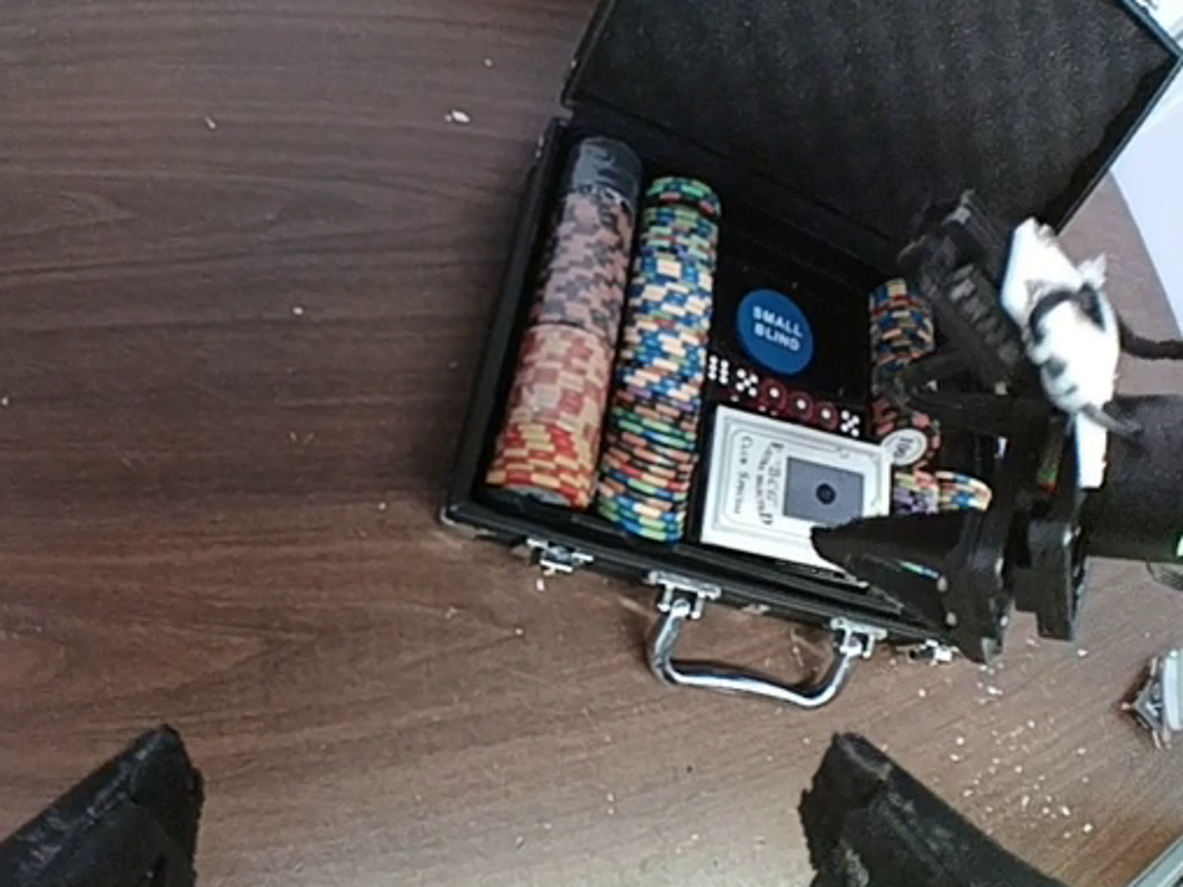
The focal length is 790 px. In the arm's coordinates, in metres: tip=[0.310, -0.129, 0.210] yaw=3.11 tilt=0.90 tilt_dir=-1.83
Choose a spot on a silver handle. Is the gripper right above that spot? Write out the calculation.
Silver handle: at (855, 638)
Spot straight below the gripper: (347, 746)
Gap right in the picture ≈ 0.219 m
Gap up in the picture ≈ 0.041 m
Picture right, in the arm's axes = (cos(yaw), sin(yaw)) = (cos(3.11), sin(3.11)) = (-1.000, 0.032)
Picture up, in the arm's axes = (-sin(yaw), cos(yaw)) = (-0.032, -1.000)
Move = gap right × picture right + gap up × picture up = 0.219 × (-1.000, 0.032) + 0.041 × (-0.032, -1.000) = (-0.220, -0.034) m
Goal = tip + move = (0.310, -0.129) + (-0.220, -0.034) = (0.090, -0.163) m
Length of the move = √((-0.220)² + (-0.034)²) = 0.223 m
Lined up (within 0.02 m)? 0.223 ≥ 0.02, so no
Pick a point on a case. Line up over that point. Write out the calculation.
Case: at (843, 36)
Spot straight below the gripper: (347, 746)
Gap right in the picture ≈ 0.193 m
Gap up in the picture ≈ 0.305 m
Picture right, in the arm's axes = (cos(yaw), sin(yaw)) = (cos(3.11), sin(3.11)) = (-1.000, 0.032)
Picture up, in the arm's axes = (-sin(yaw), cos(yaw)) = (-0.032, -1.000)
Move = gap right × picture right + gap up × picture up = 0.193 × (-1.000, 0.032) + 0.305 × (-0.032, -1.000) = (-0.203, -0.299) m
Goal = tip + move = (0.310, -0.129) + (-0.203, -0.299) = (0.107, -0.428) m
Length of the move = √((-0.203)² + (-0.299)²) = 0.361 m
Lined up before the move (within 0.02 m)? 0.361 ≥ 0.02, so no
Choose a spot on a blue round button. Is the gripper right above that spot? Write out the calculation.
Blue round button: at (778, 339)
Spot straight below the gripper: (347, 746)
Gap right in the picture ≈ 0.202 m
Gap up in the picture ≈ 0.195 m
Picture right, in the arm's axes = (cos(yaw), sin(yaw)) = (cos(3.11), sin(3.11)) = (-1.000, 0.032)
Picture up, in the arm's axes = (-sin(yaw), cos(yaw)) = (-0.032, -1.000)
Move = gap right × picture right + gap up × picture up = 0.202 × (-1.000, 0.032) + 0.195 × (-0.032, -1.000) = (-0.208, -0.189) m
Goal = tip + move = (0.310, -0.129) + (-0.208, -0.189) = (0.102, -0.318) m
Length of the move = √((-0.208)² + (-0.189)²) = 0.281 m
Lined up (within 0.02 m)? 0.281 ≥ 0.02, so no
